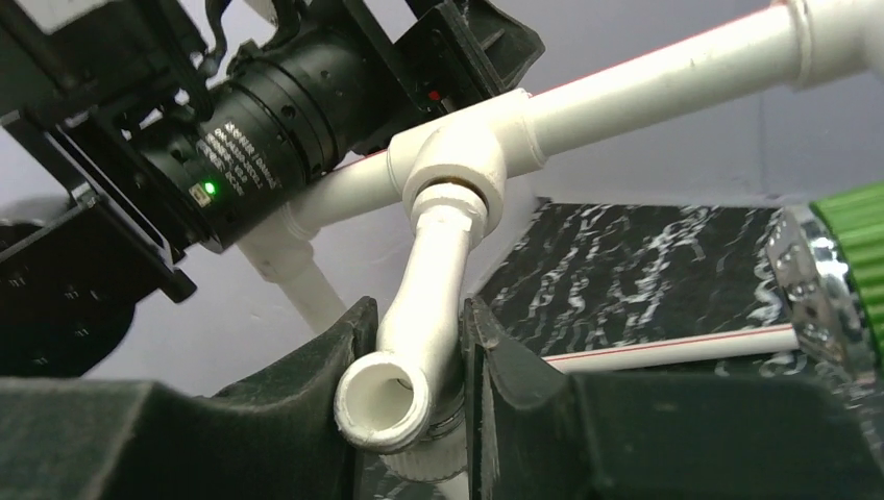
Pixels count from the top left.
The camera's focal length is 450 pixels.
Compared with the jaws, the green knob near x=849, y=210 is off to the right.
